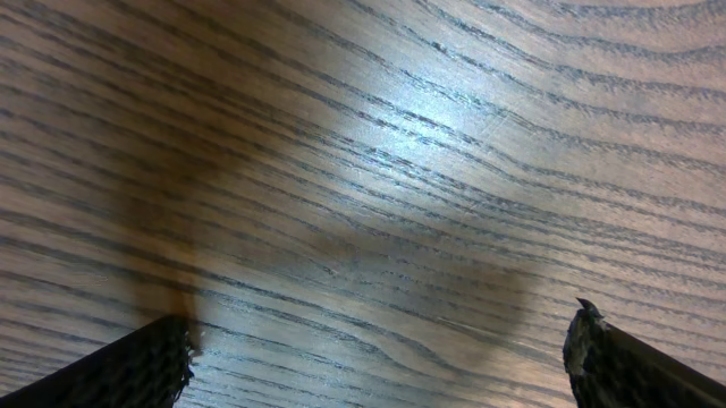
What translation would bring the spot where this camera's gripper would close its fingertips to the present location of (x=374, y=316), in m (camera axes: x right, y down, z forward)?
(0.004, -0.002, 0.010)

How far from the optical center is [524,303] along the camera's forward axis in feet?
0.37

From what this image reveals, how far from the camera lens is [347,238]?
9.8cm

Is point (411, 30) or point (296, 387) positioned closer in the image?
point (411, 30)

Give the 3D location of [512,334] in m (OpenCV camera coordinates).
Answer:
(0.046, 0.040, 0.114)

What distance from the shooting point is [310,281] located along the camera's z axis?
0.10 meters

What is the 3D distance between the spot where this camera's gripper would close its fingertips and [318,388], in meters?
0.03

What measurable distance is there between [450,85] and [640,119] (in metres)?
0.06

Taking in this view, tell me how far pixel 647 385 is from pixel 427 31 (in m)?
0.09

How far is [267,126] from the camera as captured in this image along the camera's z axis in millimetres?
87

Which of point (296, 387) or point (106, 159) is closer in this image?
point (106, 159)

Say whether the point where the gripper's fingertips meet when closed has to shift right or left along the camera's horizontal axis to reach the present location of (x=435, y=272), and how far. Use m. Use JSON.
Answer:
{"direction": "right", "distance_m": 0.021}

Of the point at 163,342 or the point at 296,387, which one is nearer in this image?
the point at 163,342

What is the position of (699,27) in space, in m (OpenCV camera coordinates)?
(0.087, -0.046, 0.095)

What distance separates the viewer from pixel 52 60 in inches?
3.03

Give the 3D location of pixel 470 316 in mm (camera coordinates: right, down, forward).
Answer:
(32, 33, 110)

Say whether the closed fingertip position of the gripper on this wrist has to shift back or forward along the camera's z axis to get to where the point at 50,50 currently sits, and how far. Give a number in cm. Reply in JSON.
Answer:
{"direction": "back", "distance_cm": 1.9}

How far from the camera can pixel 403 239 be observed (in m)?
0.10

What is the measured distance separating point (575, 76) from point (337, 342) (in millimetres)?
97

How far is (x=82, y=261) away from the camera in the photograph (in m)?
0.09

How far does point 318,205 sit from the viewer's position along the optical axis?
3.70 inches

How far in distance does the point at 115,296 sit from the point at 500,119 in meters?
0.11

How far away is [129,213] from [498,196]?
0.09m

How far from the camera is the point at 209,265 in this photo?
0.309 feet

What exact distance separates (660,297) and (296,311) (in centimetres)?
11.7
